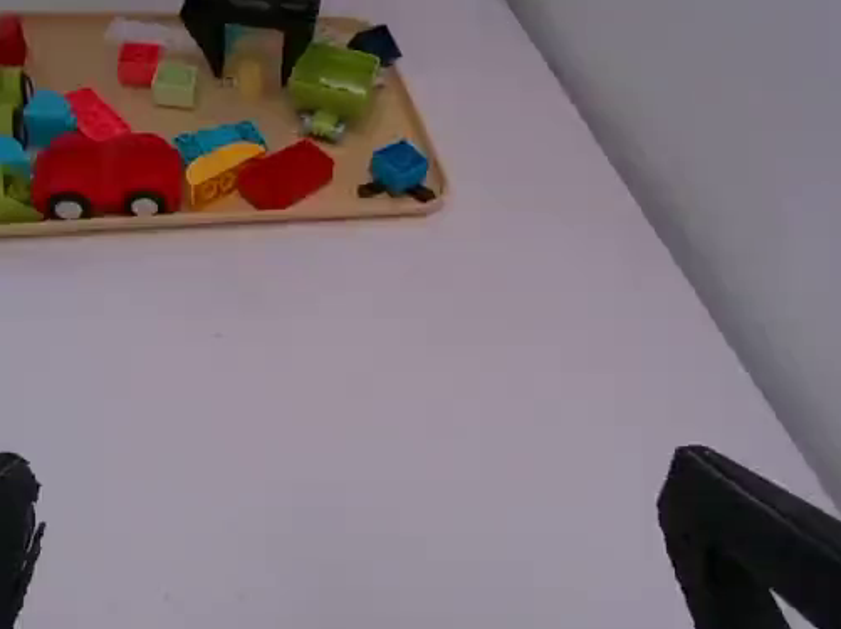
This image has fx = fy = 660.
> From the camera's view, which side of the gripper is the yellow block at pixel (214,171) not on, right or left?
right
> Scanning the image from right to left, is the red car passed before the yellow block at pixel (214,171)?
no
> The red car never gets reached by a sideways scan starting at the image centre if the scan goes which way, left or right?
right
